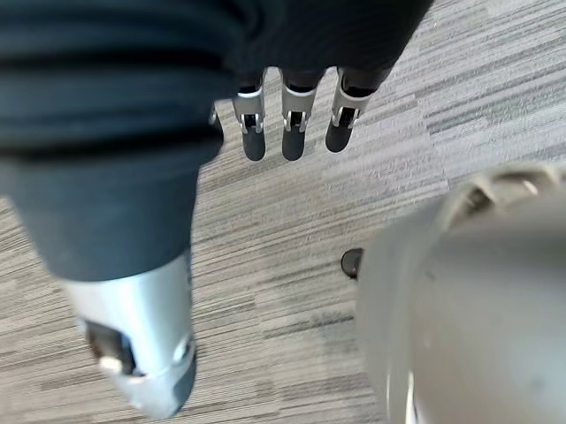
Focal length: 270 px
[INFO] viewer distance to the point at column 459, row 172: 50 centimeters.
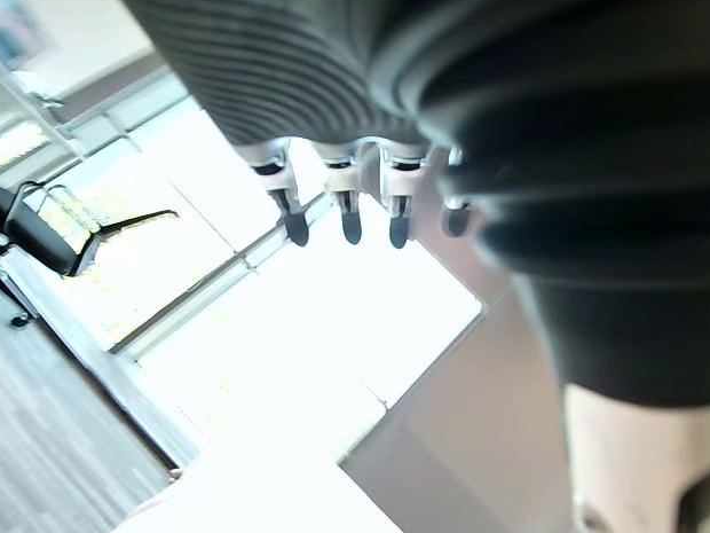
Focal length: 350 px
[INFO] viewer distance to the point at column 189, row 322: 200 centimeters.
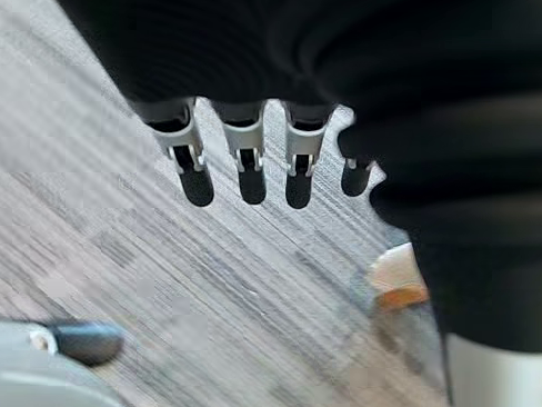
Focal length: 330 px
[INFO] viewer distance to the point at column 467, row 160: 6 centimeters.
